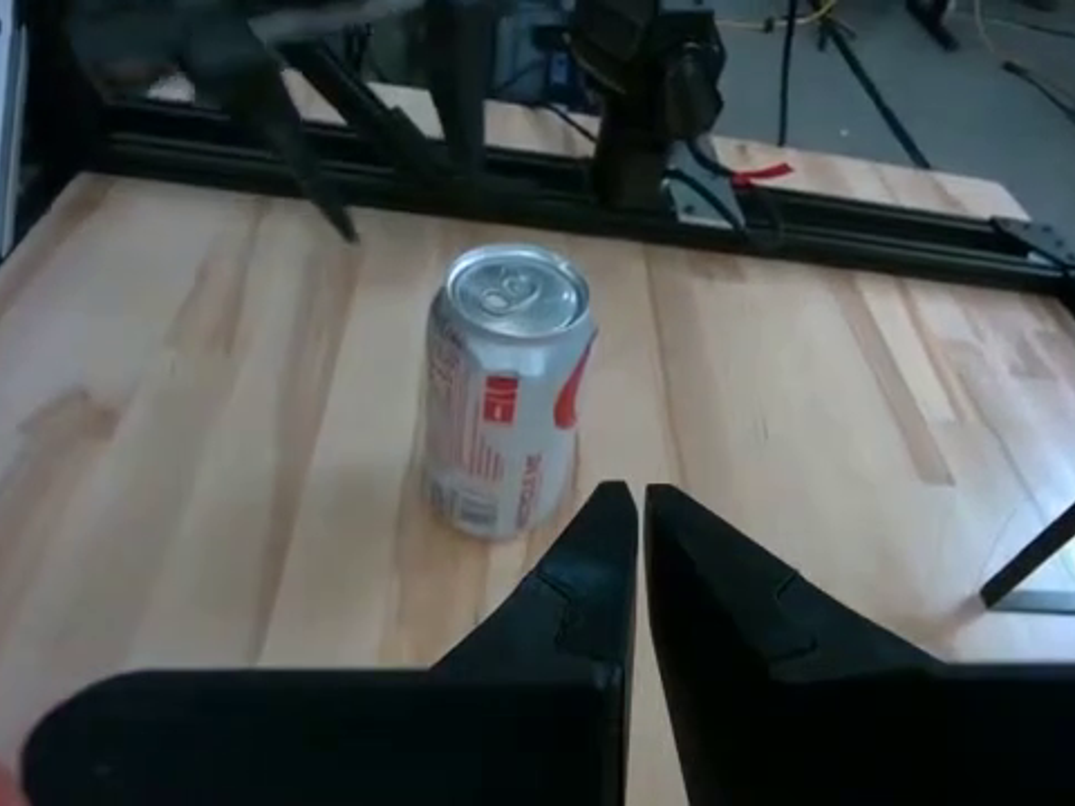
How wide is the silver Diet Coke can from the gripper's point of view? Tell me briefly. Around 5.8 centimetres across.
